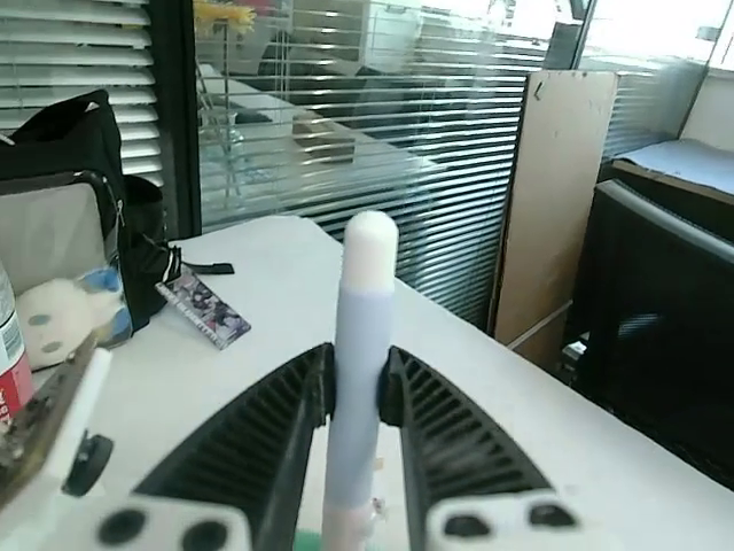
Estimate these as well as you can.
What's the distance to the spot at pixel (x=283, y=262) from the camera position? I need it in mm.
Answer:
The spot at pixel (x=283, y=262) sits about 716 mm away.
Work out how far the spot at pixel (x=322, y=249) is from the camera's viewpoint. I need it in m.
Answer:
Its depth is about 0.764 m.
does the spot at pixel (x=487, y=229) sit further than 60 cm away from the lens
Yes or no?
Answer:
yes
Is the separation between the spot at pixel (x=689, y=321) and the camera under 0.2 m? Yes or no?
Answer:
no
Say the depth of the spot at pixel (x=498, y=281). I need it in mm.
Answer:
I'd estimate 1178 mm.
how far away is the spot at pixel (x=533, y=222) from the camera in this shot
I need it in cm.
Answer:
About 114.4 cm from the camera.
